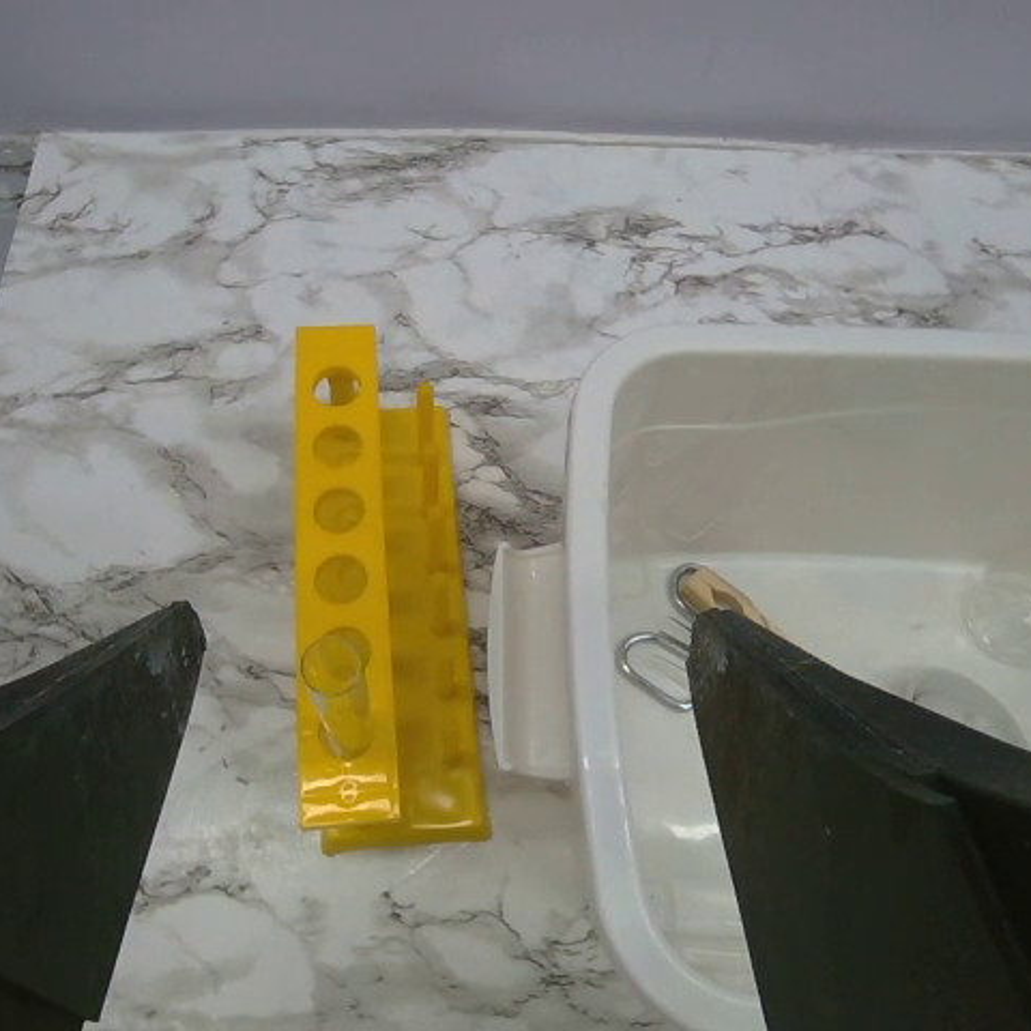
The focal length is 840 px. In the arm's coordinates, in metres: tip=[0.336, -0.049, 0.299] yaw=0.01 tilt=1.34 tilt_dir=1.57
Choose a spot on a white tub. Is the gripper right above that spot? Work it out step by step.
White tub: pixel (933, 503)
Spot straight below the gripper: (430, 827)
Offset right in the picture: about 0.241 m
Offset up in the picture: about 0.144 m
Picture right, in the arm's axes = (cos(yaw), sin(yaw)) = (cos(0.01), sin(0.01)) = (1.000, 0.010)
Picture up, in the arm's axes = (-sin(yaw), cos(yaw)) = (-0.010, 1.000)
Move = offset right * picture right + offset up * picture up = 0.241 * (1.000, 0.010) + 0.144 * (-0.010, 1.000) = (0.240, 0.146) m
New position = tip + move = (0.336, -0.049) + (0.240, 0.146) = (0.576, 0.097) m
Length of the move = sqrt(0.240^2 + 0.146^2) = 0.281 m
Lined up (within 0.02 m)? 0.281 >= 0.02, so no
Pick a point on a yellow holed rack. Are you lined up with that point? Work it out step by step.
Yellow holed rack: pixel (387, 742)
Spot straight below the gripper: (430, 827)
Offset right in the picture: about -0.019 m
Offset up in the picture: about 0.022 m
Picture right, in the arm's axes = (cos(yaw), sin(yaw)) = (cos(0.01), sin(0.01)) = (1.000, 0.010)
Picture up, in the arm's axes = (-sin(yaw), cos(yaw)) = (-0.010, 1.000)
Move = offset right * picture right + offset up * picture up = -0.019 * (1.000, 0.010) + 0.022 * (-0.010, 1.000) = (-0.019, 0.022) m
New position = tip + move = (0.336, -0.049) + (-0.019, 0.022) = (0.317, -0.027) m
Length of the move = sqrt((-0.019)^2 + 0.022^2) = 0.029 m
Lined up (within 0.02 m)? 0.029 >= 0.02, so no
